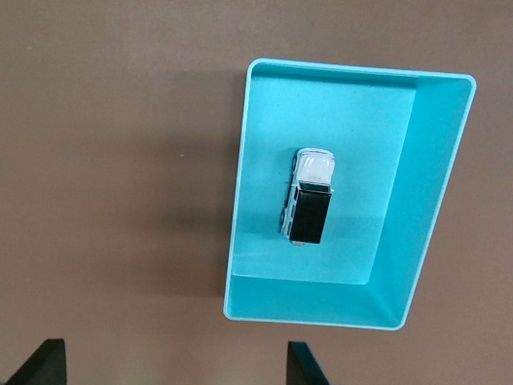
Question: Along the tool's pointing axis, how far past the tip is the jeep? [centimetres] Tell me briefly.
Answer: Approx. 32 cm.

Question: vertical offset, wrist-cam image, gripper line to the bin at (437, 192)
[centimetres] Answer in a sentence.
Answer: Move 5 cm up.

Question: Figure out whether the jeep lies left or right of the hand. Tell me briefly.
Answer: Should be right.

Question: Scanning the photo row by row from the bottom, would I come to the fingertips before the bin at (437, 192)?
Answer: Yes.

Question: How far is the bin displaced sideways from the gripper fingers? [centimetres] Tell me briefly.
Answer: For the bin: 28 cm right.

